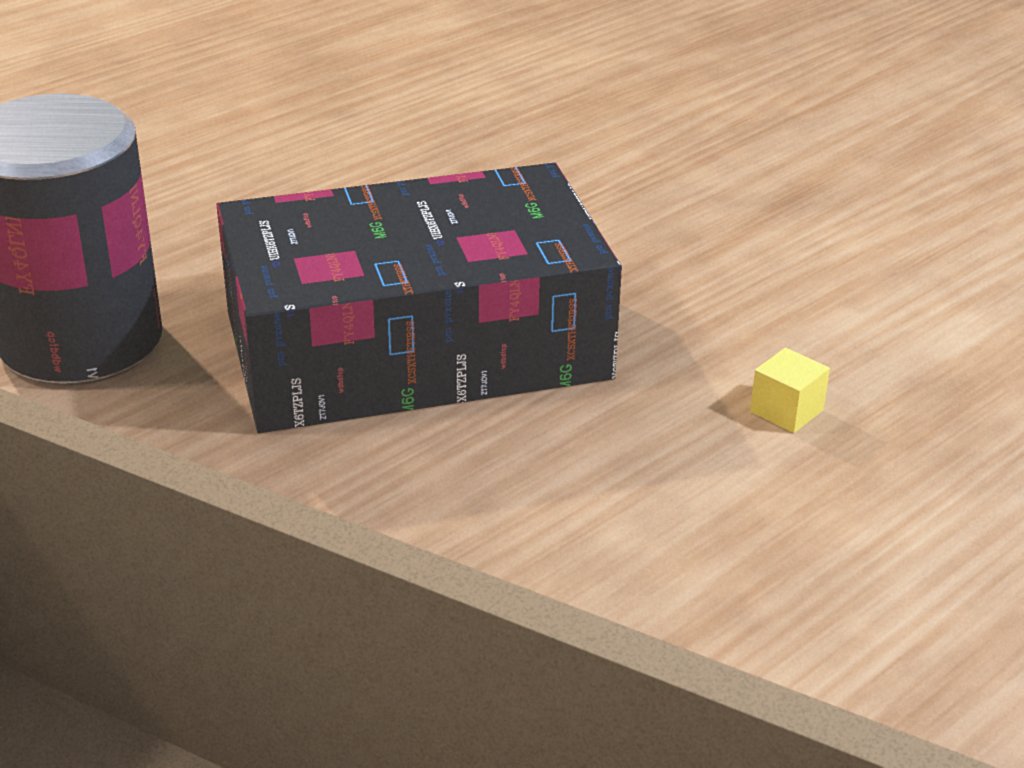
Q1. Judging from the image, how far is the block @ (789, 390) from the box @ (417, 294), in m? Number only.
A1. 0.163

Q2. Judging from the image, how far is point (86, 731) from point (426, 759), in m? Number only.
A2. 0.139

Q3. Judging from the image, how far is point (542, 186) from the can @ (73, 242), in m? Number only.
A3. 0.212

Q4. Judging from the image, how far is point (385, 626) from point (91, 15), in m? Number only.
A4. 0.717

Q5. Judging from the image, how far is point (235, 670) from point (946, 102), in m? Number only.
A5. 0.631

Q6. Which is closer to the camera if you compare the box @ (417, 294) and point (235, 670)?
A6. point (235, 670)

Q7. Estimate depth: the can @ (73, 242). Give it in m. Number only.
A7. 0.673

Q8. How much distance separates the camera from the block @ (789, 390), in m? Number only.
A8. 0.685

